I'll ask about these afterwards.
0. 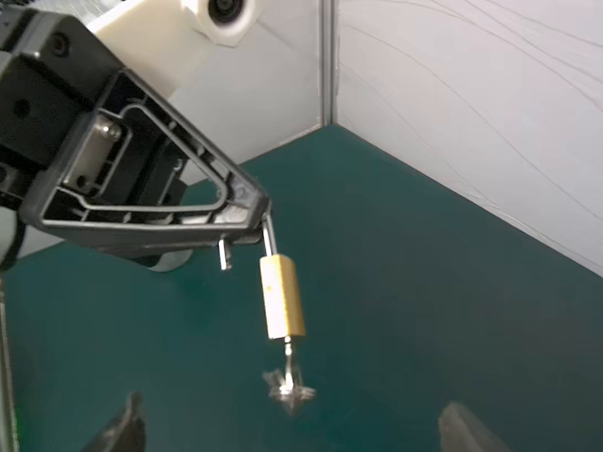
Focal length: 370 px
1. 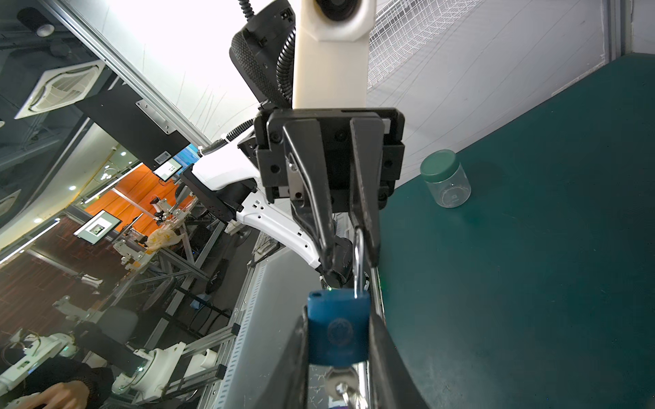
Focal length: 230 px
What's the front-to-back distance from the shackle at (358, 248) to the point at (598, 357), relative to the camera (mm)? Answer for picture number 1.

171 mm

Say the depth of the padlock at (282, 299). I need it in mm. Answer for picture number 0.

114 mm

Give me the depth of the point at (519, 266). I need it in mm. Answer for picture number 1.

392 mm

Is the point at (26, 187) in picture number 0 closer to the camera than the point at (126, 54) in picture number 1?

yes

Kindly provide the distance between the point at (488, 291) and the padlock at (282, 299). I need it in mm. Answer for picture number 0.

501 mm

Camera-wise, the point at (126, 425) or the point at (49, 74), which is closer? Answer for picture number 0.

the point at (126, 425)

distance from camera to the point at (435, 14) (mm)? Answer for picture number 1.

523 mm

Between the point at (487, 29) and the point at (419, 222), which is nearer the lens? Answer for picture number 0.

the point at (487, 29)

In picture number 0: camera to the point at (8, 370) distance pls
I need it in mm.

472 mm

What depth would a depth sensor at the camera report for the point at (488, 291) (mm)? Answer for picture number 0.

534 mm

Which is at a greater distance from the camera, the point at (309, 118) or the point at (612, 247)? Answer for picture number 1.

the point at (612, 247)

